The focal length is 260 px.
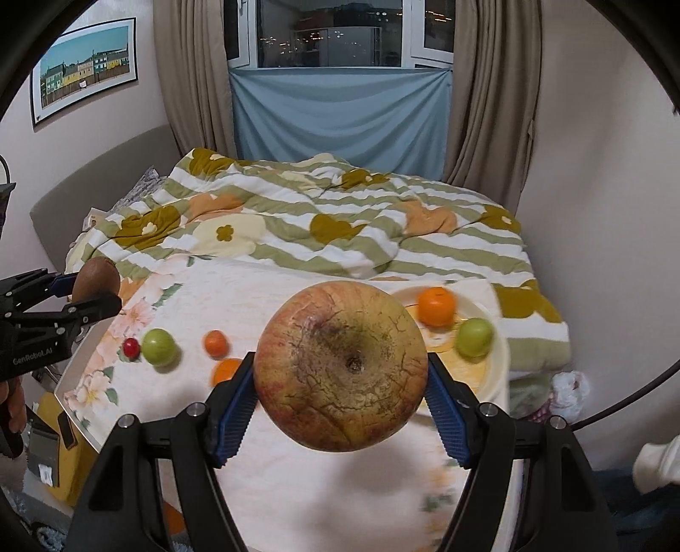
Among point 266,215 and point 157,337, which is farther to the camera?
point 266,215

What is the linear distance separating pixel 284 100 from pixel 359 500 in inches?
68.31

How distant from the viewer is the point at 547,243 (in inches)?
32.39

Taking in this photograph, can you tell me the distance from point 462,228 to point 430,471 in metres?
0.848

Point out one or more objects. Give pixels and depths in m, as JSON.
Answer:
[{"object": "table", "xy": [255, 288], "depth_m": 0.416}, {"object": "big apple", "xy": [341, 366], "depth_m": 0.083}]

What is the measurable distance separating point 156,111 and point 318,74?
3.494 feet

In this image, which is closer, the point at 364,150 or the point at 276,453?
the point at 276,453

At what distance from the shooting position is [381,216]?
81.0 cm

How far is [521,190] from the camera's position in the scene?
1038 mm

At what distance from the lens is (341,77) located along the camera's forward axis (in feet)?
3.556

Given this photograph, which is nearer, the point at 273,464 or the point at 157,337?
the point at 273,464

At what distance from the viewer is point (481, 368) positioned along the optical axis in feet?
0.982

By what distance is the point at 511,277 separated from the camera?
0.680 metres

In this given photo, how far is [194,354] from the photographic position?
1.068ft

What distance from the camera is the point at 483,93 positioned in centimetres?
82.0

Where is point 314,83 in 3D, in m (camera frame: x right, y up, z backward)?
(-0.147, 1.181, -1.129)

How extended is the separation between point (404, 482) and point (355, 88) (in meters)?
1.603

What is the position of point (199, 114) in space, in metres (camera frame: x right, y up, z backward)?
(-0.853, 1.065, -1.127)
